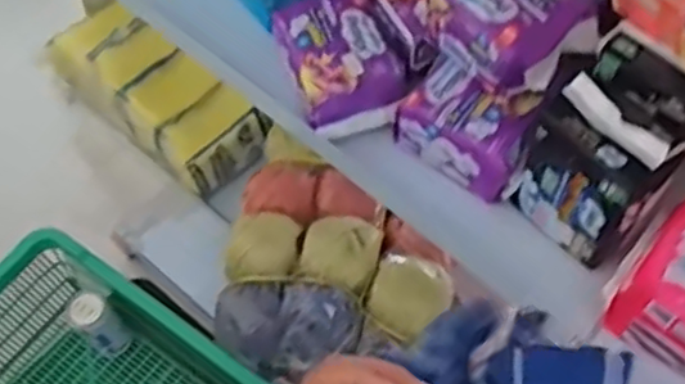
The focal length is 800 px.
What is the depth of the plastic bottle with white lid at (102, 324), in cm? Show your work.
Edge pixels: (73, 298), (125, 350)
Actual span: about 9.4 cm
Span in pixels = sqrt((125 - 73)^2 + (350 - 298)^2) = 74 px
Distance from the camera = focal length * actual span / span in pixels = 800 * 9.4 / 74 = 101.6 cm
